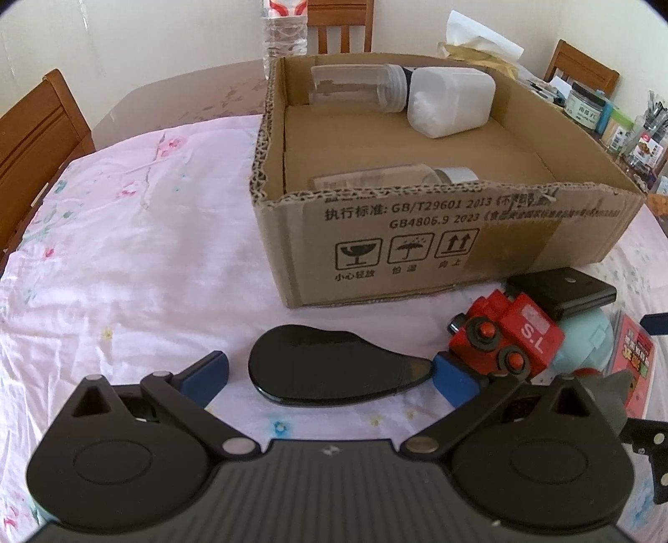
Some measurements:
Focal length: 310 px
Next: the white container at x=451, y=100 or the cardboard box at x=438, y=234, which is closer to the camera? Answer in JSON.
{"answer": "cardboard box"}

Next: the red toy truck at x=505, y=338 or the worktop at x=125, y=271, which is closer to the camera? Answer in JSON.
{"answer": "red toy truck"}

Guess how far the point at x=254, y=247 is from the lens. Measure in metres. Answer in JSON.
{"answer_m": 0.192}

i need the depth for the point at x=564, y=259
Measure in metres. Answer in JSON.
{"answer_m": 0.165}

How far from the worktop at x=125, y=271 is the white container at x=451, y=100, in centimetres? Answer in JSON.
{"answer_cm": 28.7}

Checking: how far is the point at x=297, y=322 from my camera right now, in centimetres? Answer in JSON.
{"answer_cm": 16.2}

